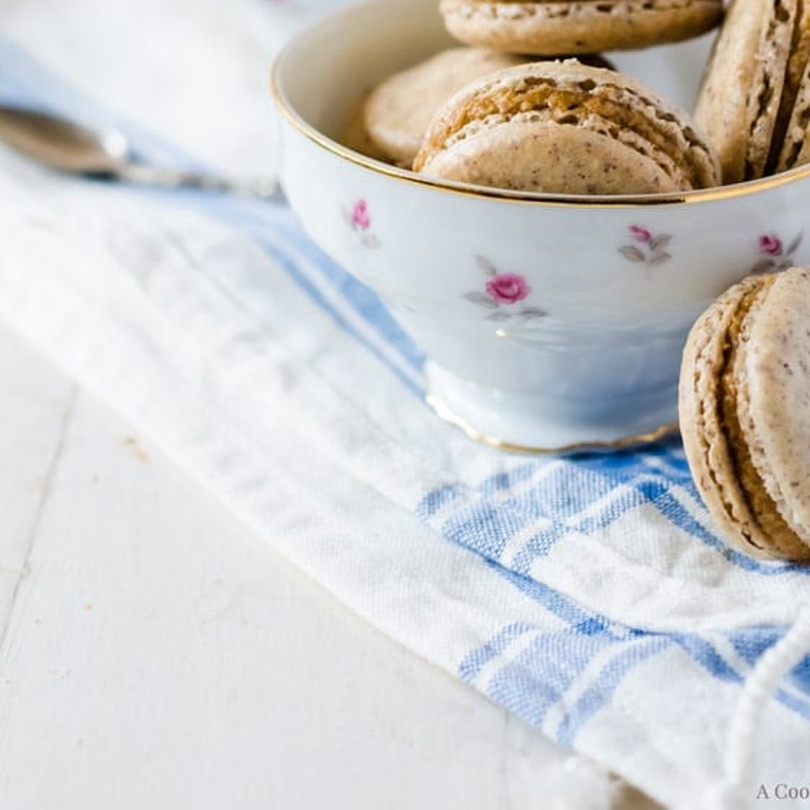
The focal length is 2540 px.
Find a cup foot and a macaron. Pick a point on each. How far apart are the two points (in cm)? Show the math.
Cup foot: at (545, 418), depth ≈ 39.7 cm
Macaron: at (565, 136), depth ≈ 36.2 cm
Difference across the image ≈ 4.5 cm
Depth difference = 39.7 - 36.2 = 3.5 cm
Distance = √(difference across the image² + depth difference²) = √(4.5² + 3.5²) = 5.7 cm
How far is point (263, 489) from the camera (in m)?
0.39
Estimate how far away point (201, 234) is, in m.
0.45
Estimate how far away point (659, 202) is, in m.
0.36
